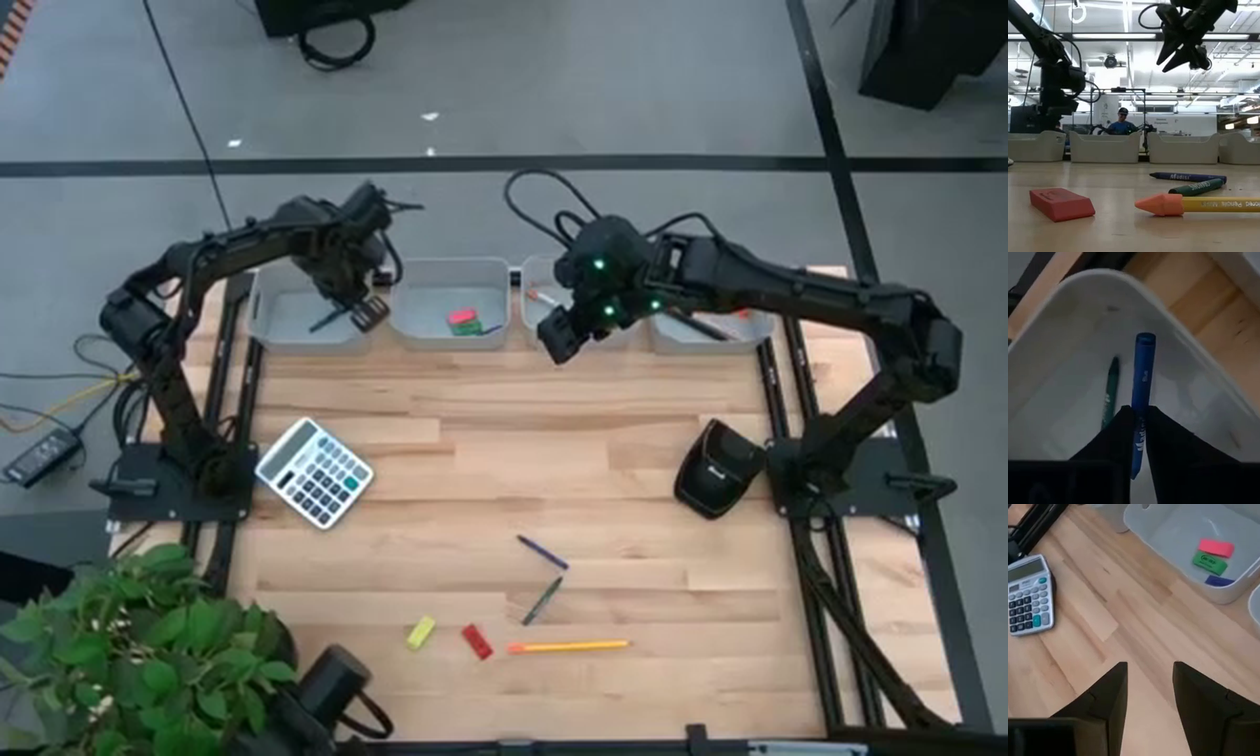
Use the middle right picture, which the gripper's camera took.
- which closer to hand, the green crayon @ x=1109, y=392 or the blue crayon @ x=1143, y=372: the blue crayon
